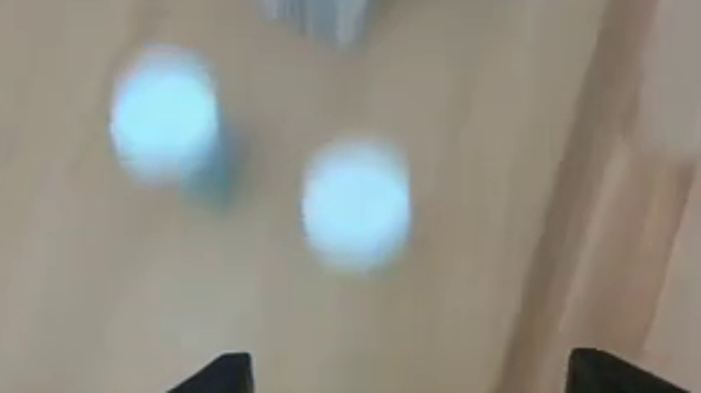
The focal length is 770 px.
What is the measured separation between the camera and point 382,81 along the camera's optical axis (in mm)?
254

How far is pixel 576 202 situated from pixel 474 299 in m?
0.18

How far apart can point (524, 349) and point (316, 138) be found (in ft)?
0.63

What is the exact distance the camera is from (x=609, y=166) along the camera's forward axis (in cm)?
40.1

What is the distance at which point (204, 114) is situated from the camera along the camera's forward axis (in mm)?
189

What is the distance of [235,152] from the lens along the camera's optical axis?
0.25 metres

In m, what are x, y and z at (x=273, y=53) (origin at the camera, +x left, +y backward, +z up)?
(0.025, -0.256, 0.047)

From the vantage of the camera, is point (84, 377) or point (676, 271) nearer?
point (84, 377)

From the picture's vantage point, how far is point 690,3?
41.8 cm

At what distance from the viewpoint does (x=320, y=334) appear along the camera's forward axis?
0.24 metres

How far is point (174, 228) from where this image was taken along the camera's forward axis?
0.803 feet

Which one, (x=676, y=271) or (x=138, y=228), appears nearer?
(x=138, y=228)

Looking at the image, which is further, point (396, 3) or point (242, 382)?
point (396, 3)

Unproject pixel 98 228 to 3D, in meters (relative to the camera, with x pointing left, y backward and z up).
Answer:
(0.081, -0.245, -0.010)

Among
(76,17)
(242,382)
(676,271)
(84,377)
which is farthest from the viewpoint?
(676,271)

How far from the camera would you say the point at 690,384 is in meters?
0.38

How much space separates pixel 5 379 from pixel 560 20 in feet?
0.70

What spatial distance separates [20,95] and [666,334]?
316 millimetres

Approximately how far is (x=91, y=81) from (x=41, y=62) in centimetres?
1.8

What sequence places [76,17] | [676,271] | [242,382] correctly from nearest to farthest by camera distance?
[242,382]
[76,17]
[676,271]

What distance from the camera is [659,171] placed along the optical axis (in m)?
0.40

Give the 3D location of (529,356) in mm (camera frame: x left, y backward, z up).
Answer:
(-90, -383, -81)

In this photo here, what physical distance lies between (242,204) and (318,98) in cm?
4.3
